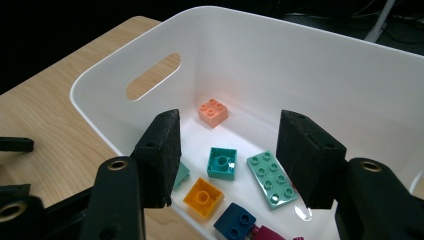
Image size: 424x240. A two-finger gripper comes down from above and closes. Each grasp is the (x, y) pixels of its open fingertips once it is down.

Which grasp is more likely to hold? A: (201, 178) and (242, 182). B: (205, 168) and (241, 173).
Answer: B

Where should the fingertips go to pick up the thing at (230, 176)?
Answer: [[202, 166], [245, 169]]

